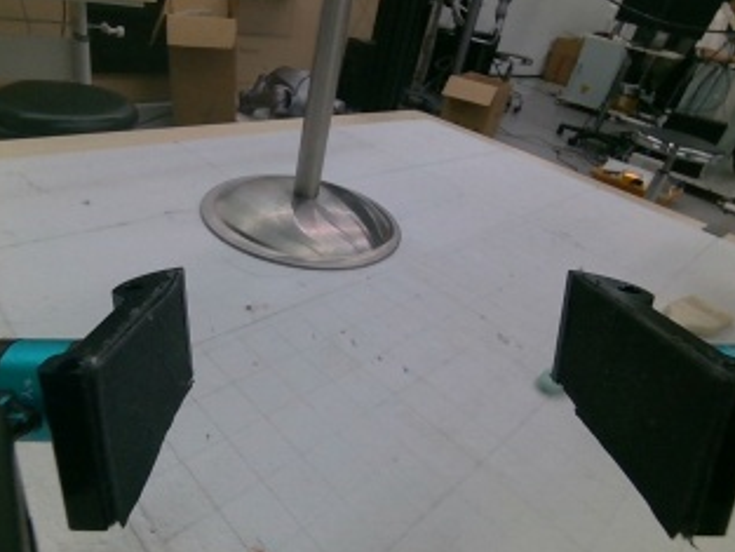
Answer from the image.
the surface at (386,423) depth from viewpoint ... 22.8 cm
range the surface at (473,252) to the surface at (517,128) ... 362.7 cm
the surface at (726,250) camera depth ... 52.6 cm
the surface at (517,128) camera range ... 372.9 cm
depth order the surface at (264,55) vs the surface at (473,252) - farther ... The surface at (264,55)
